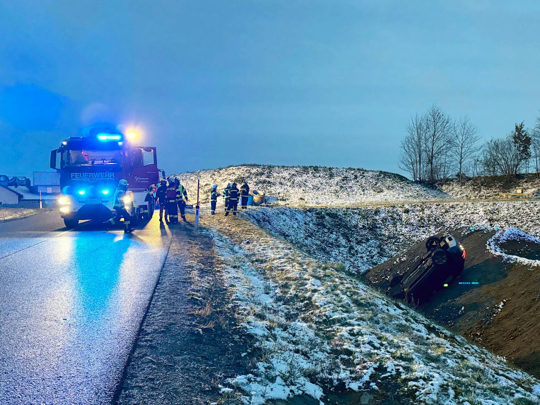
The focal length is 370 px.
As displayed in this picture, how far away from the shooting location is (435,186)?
160ft

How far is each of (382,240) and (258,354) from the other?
20.6 metres

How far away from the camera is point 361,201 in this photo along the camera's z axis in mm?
38719

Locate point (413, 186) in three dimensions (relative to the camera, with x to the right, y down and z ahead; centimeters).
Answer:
(1796, -198, 4575)

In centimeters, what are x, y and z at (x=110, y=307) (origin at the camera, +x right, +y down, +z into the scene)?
(-250, 164, 573)

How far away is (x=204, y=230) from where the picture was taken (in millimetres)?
15602

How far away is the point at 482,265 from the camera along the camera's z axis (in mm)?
10164

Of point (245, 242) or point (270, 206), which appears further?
point (270, 206)

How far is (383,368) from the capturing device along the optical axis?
4.70 meters

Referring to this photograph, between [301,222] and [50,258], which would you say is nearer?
[50,258]

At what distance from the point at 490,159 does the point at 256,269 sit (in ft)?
178

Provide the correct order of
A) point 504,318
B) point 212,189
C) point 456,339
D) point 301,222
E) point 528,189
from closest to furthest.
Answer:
point 456,339 → point 504,318 → point 212,189 → point 301,222 → point 528,189

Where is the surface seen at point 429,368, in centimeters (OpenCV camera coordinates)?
(204, 212, 468)

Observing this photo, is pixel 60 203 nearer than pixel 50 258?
No

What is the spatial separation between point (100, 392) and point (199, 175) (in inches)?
1899

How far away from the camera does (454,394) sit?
13.8ft

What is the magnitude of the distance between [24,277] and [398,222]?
2387cm

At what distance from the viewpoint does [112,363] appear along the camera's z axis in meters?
4.04

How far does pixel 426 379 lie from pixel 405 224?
2306 cm

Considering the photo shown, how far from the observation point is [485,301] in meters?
8.77

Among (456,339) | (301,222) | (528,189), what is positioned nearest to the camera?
(456,339)

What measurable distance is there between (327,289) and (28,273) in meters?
6.11

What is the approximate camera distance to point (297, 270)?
9.00 meters
